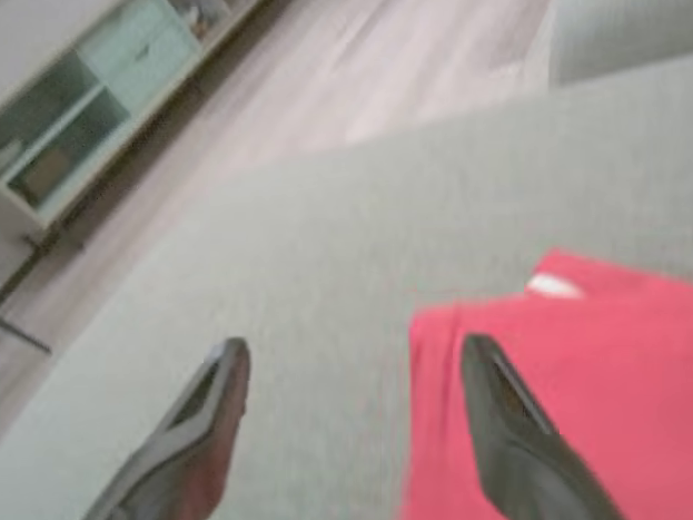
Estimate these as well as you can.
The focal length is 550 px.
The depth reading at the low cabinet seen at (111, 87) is 2.01 m.
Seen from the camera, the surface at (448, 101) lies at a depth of 1.23 m.
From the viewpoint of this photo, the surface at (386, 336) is 0.25 m away.
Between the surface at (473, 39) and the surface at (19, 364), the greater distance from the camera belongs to the surface at (19, 364).
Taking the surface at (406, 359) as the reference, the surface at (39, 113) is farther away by 1.72 m.
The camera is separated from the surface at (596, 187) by 0.24 m.
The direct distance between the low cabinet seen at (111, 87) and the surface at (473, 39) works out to 1.31 m.
